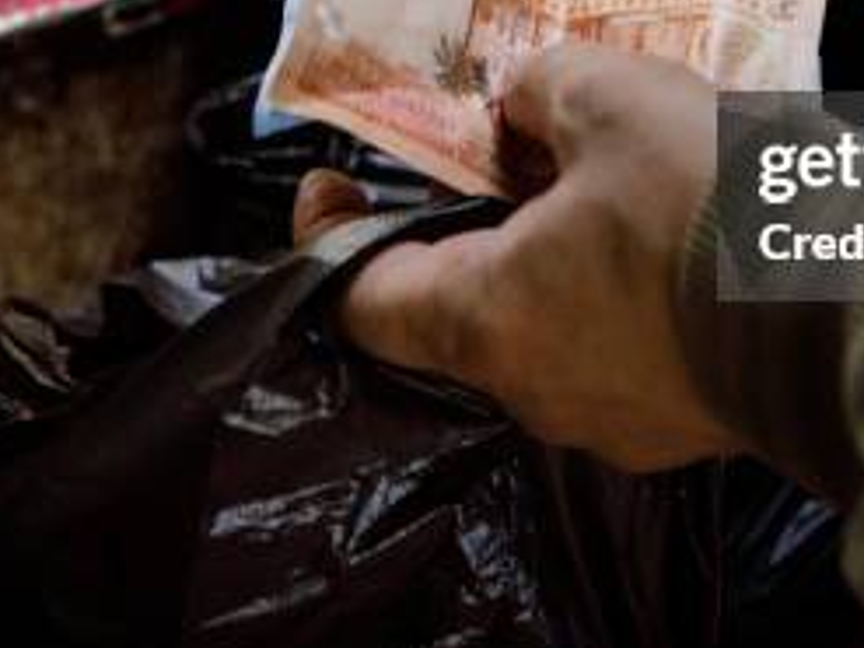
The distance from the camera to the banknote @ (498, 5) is 70 centimeters.
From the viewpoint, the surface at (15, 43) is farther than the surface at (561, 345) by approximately 26 centimeters.
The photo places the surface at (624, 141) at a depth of 59 centimeters.
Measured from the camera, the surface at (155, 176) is 95 centimeters away.
